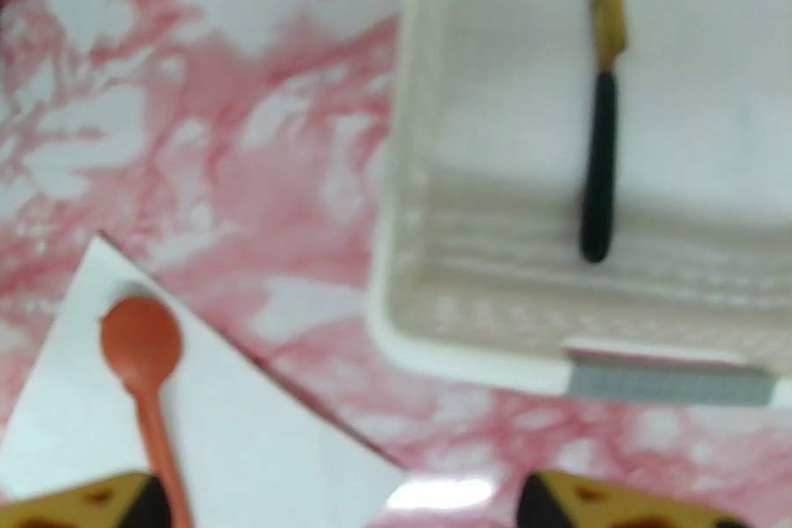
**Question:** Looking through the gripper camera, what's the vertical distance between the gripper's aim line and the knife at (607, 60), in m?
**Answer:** 0.043 m up

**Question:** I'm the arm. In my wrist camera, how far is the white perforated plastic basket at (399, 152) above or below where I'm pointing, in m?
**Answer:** 0.025 m up

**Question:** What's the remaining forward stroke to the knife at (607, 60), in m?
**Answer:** 0.179 m

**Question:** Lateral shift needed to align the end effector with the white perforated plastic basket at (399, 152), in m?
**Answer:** 0.014 m to the right

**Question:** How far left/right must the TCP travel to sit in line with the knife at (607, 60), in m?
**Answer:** 0.113 m to the right

